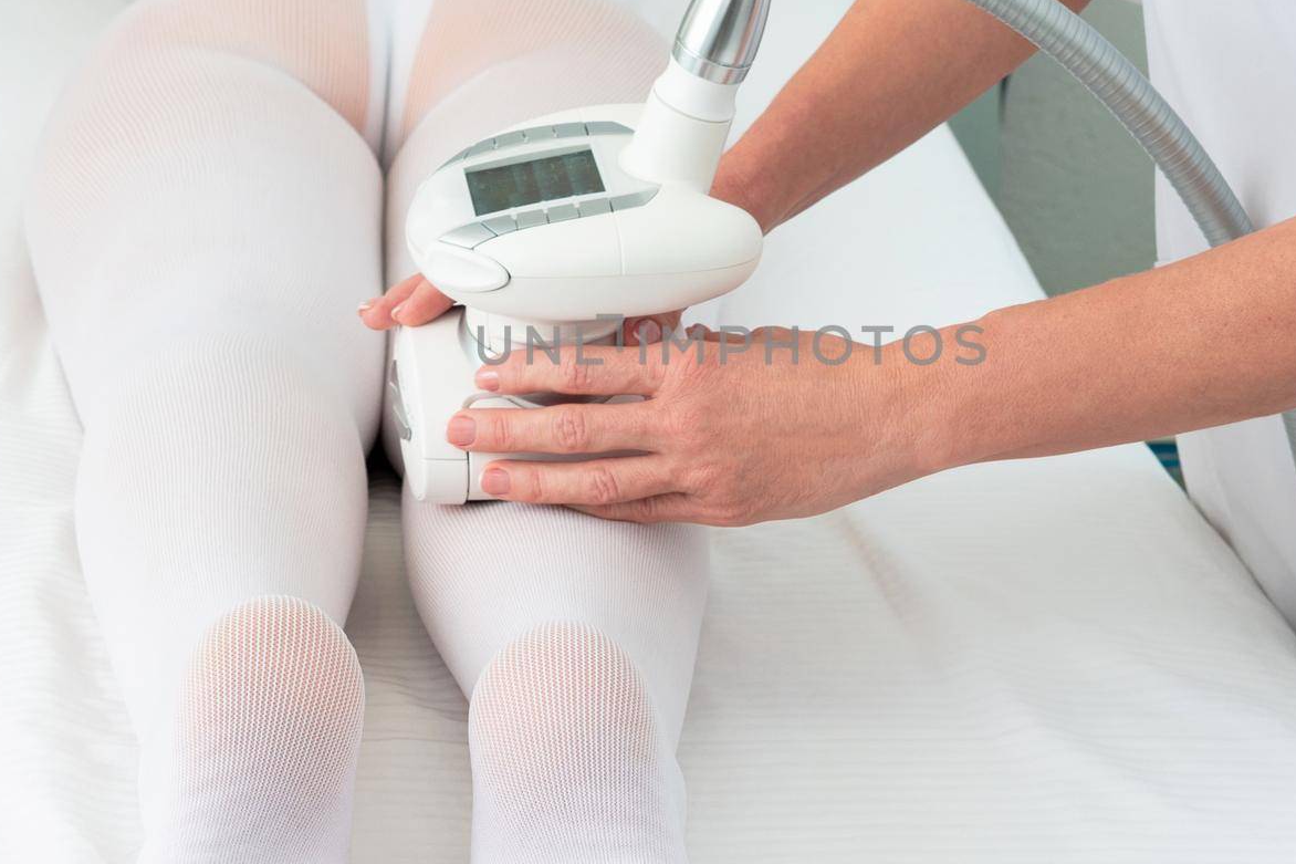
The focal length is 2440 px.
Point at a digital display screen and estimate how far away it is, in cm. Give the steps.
Pixel: (533, 181)
Endpoints: (470, 194), (597, 170)
Size in the image = sqrt((597 - 470)^2 + (194 - 170)^2) = 129 px
True size ≈ 5.2 cm
Depth = focal length * true size / size in the image = 2440 * 5.2 / 129 = 98.4 cm
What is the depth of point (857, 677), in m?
1.08
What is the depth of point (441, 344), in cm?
102.1
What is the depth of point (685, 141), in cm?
97.0
